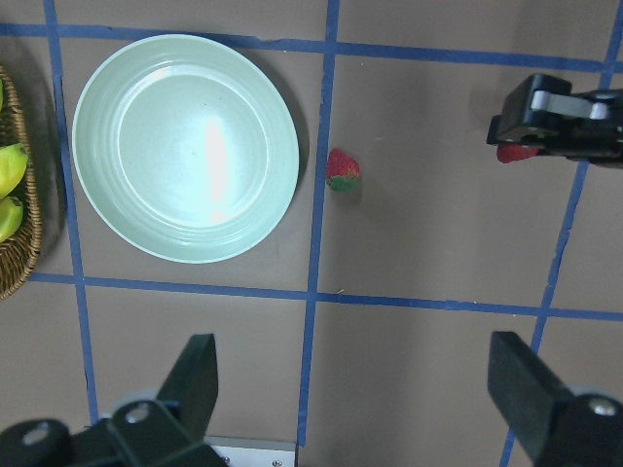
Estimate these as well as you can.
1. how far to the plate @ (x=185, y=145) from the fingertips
around 30.6 cm
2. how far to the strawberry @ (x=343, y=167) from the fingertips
around 25.2 cm
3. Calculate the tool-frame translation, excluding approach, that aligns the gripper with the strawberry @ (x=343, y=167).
right: 0.3 cm / up: 4.4 cm
